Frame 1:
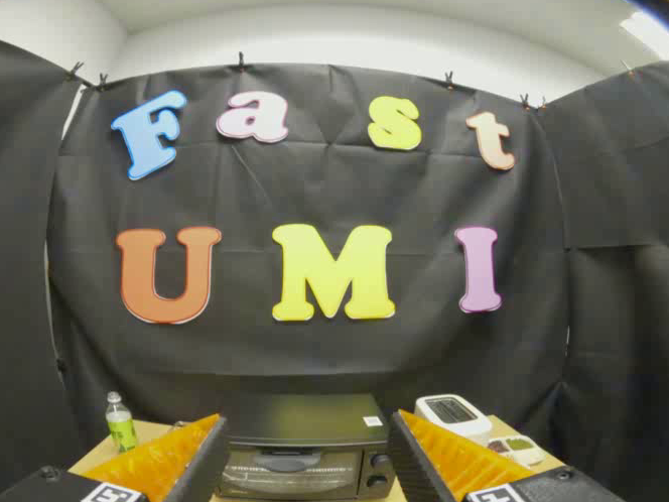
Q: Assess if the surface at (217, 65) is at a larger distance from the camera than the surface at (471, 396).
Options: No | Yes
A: Yes
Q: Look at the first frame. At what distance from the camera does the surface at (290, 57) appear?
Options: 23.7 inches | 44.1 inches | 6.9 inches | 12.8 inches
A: 44.1 inches
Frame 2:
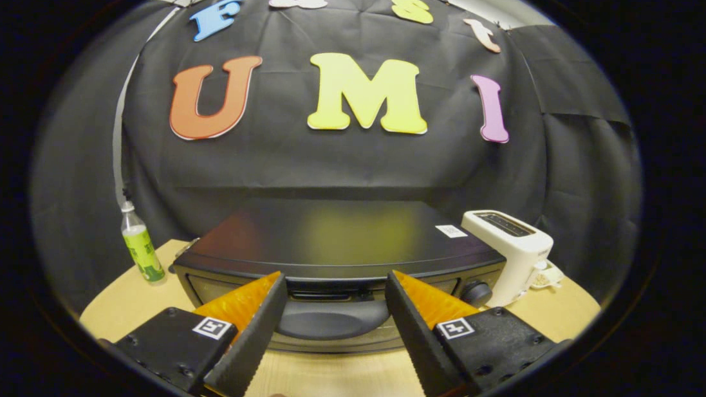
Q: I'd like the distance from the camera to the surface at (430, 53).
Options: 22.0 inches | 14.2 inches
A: 22.0 inches
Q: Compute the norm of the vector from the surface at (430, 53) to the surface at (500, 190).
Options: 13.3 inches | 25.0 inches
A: 25.0 inches
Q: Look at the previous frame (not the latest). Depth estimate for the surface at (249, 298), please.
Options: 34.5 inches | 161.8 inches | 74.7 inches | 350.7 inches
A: 34.5 inches
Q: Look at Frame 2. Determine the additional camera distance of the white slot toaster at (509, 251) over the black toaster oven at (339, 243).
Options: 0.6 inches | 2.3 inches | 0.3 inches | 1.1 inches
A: 2.3 inches
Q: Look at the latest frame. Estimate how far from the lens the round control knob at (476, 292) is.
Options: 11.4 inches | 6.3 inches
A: 6.3 inches
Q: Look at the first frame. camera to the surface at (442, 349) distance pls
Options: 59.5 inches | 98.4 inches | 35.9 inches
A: 35.9 inches
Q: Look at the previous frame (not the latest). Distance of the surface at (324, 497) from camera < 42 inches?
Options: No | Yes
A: Yes
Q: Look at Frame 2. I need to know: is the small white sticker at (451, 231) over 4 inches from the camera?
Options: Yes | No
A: Yes
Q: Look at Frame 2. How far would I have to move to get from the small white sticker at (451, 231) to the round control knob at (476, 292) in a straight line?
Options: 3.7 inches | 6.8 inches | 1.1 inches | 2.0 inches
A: 3.7 inches
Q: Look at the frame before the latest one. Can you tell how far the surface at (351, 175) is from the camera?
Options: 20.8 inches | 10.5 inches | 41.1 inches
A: 41.1 inches
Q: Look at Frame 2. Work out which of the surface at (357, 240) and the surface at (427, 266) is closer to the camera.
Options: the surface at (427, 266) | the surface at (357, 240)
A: the surface at (427, 266)
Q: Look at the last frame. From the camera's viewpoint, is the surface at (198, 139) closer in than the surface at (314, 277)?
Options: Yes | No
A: No
